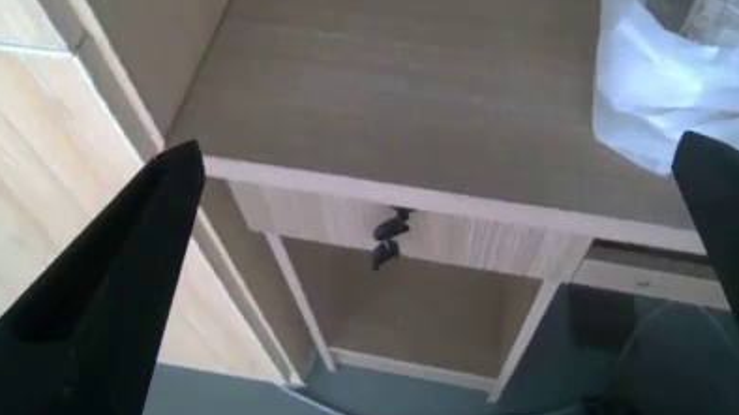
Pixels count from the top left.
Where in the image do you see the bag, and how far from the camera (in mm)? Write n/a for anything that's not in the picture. column 717, row 72, 363 mm
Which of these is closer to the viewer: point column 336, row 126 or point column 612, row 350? That's point column 336, row 126.
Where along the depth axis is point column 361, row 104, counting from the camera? It's roughly 469 mm from the lens.
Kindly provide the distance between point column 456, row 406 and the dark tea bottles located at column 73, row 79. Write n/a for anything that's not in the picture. n/a
